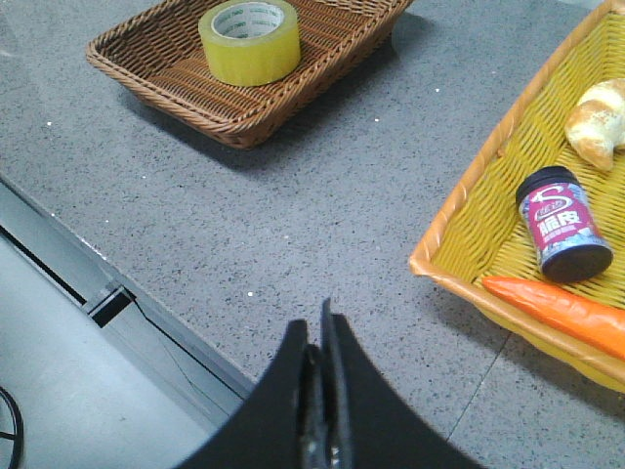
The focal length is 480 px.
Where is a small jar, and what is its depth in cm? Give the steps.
Position in the image: (562, 225)
Edge pixels: (535, 171), (585, 279)
Apparent size = sqrt((585 - 535)^2 + (279 - 171)^2) = 119 px
Physical size ≈ 8.8 cm
Distance from the camera = focal length * physical size / apparent size = 480 * 8.8 / 119 = 35.5 cm
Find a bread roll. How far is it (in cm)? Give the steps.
Position in the image: (601, 117)
Edge pixels: (594, 85), (594, 165)
Apparent size = 165 - 85 = 80 px
Physical size ≈ 7.5 cm
Distance from the camera = focal length * physical size / apparent size = 480 * 7.5 / 80 = 45.0 cm
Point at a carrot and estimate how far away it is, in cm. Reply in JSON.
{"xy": [562, 313], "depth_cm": 31.8}
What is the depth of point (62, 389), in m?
1.205
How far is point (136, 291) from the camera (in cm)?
40.9
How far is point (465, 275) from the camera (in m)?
0.354
